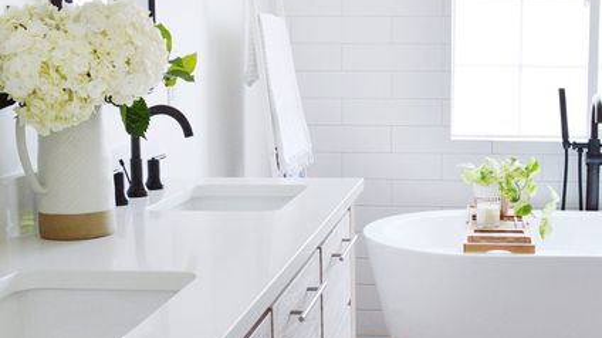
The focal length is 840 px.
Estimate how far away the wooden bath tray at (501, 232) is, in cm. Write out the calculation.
Opposite edges: (462, 245), (536, 247)
True span ≈ 26.7 cm
Span in the image = √((536 - 462)² + (247 - 245)²) = 74 px
Distance = focal length × true span / span in the image = 840 × 26.7 / 74 = 303.1 cm
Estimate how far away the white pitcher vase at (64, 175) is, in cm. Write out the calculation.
Opposite edges: (97, 111), (97, 239)
True span ≈ 23.9 cm
Span in the image = 239 - 111 = 128 px
Distance = focal length × true span / span in the image = 840 × 23.9 / 128 = 156.8 cm
